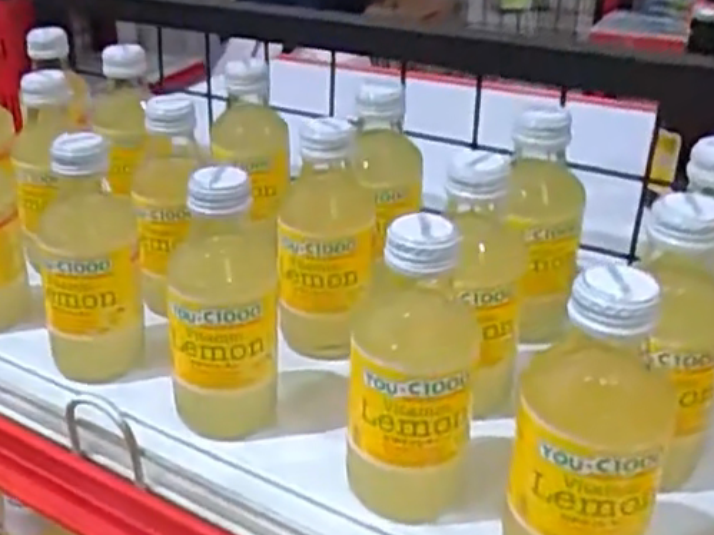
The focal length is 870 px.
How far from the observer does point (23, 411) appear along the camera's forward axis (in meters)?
0.42

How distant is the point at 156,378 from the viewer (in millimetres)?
457

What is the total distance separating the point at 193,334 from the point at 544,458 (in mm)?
159

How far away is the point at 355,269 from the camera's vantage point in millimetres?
449

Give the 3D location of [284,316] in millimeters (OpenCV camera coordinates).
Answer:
(-41, 27, 474)

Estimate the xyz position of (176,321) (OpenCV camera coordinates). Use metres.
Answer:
(-0.082, 0.025, 0.389)

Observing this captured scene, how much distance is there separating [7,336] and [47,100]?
0.475ft

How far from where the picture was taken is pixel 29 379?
0.40 metres

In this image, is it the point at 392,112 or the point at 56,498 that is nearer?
the point at 56,498

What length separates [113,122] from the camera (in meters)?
0.56

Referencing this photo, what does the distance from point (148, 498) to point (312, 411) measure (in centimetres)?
9.4

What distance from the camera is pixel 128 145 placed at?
57.0cm

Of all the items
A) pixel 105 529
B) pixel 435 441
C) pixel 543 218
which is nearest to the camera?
pixel 435 441

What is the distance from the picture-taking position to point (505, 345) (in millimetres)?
421

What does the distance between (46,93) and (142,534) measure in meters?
0.27

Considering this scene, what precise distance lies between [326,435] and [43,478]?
13.9 centimetres

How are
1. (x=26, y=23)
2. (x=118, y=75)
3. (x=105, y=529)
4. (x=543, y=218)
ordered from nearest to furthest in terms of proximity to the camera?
(x=105, y=529), (x=543, y=218), (x=118, y=75), (x=26, y=23)

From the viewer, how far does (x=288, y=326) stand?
478mm

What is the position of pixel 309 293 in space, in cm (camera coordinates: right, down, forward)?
(-2.6, 1.4, 46.0)

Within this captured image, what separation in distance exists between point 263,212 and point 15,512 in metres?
0.23

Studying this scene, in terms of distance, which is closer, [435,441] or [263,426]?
[435,441]

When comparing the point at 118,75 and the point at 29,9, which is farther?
the point at 29,9

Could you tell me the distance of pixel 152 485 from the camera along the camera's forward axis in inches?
15.14
